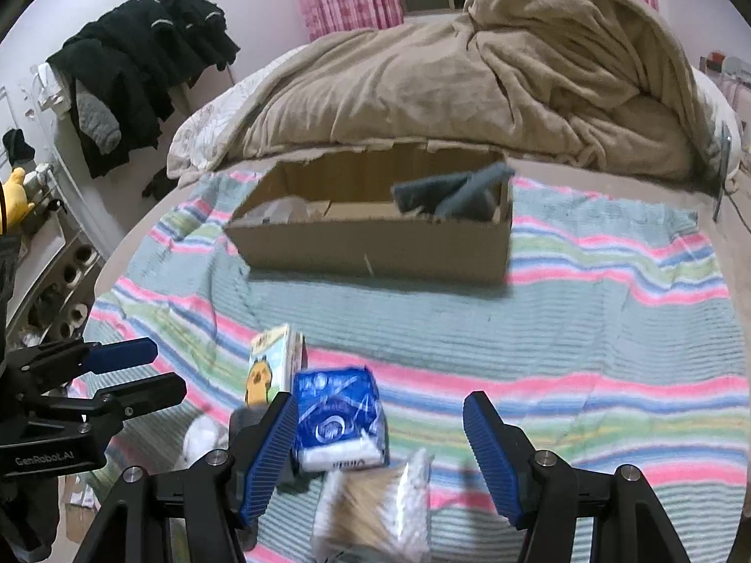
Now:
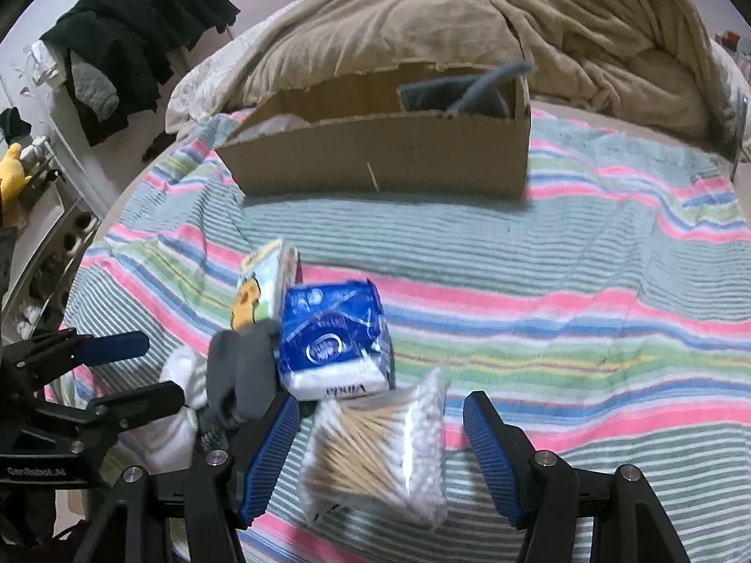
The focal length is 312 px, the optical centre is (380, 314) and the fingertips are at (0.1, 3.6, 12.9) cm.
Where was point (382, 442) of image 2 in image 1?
[379, 506]
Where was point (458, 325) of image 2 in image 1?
[441, 405]
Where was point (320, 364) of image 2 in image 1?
[327, 443]
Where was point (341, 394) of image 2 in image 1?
[345, 467]
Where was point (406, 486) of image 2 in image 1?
[398, 540]
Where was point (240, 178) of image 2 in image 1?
[245, 254]
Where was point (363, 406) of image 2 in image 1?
[363, 477]
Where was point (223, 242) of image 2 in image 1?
[232, 316]
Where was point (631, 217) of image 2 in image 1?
[602, 297]
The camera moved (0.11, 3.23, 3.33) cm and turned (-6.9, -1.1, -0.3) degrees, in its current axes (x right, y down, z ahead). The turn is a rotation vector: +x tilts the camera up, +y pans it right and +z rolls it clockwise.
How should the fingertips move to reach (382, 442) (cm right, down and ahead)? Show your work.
Same point in image 1: (379, 506)
Lens distortion: too large to triangulate
Depth: about 12.9 cm
Right of the camera: about 0.1 cm
Down from the camera: about 5.6 cm
From the fingertips = (right, down, depth) - fingertips = (0.1, 5.6, 12.9) - (0.1, 3.6, 12.9) = (0.0, 2.0, 0.0) cm
Between the fingers? no
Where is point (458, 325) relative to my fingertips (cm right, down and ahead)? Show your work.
Same point in image 1: (441, 405)
Lens distortion: too large to triangulate
Depth: about 17.9 cm
Right of the camera = (x - centre x) * depth / focal length = (458 - 380) * 17.9 / 312 = 4.5 cm
Down from the camera = (y - centre y) * depth / focal length = (325 - 314) * 17.9 / 312 = 0.6 cm
From the fingertips = (right, down, depth) - fingertips = (4.5, 0.6, 17.9) - (0.1, 3.6, 12.9) = (4.4, -3.0, 5.0) cm
Between the fingers? no
